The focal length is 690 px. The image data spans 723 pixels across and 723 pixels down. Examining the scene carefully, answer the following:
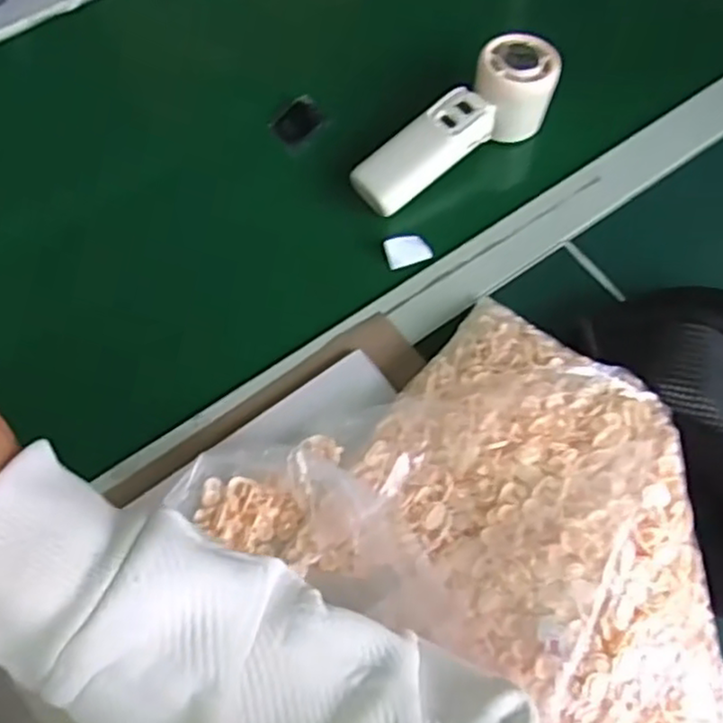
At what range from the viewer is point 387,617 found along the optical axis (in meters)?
0.36

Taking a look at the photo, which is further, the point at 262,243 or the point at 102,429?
the point at 262,243

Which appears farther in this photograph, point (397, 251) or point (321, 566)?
point (397, 251)

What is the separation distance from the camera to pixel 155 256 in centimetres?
52.4

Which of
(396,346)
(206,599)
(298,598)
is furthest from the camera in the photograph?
(396,346)

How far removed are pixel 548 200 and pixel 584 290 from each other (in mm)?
80

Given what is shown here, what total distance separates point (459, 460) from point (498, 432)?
2.7cm

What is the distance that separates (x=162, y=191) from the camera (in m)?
0.52

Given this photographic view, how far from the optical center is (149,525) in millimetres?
248

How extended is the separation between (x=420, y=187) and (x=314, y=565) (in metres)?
0.27

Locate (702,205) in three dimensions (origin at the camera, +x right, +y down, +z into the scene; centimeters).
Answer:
(24.0, -11.0, 48.7)

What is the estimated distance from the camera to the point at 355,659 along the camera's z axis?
0.867 ft

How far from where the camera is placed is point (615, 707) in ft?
1.10

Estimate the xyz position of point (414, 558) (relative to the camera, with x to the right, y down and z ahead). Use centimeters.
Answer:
(2.8, 10.6, 37.2)

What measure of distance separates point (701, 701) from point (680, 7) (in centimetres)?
60.7

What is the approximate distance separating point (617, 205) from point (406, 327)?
0.589ft

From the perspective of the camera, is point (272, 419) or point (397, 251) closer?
point (272, 419)

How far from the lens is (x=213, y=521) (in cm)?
38.6

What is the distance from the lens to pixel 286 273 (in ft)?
1.84

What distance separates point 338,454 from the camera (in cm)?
39.8

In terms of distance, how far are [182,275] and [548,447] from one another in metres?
0.31

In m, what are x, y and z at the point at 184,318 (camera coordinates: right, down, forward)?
(-0.138, -0.033, 0.542)

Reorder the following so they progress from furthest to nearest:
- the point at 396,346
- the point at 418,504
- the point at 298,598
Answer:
1. the point at 396,346
2. the point at 418,504
3. the point at 298,598
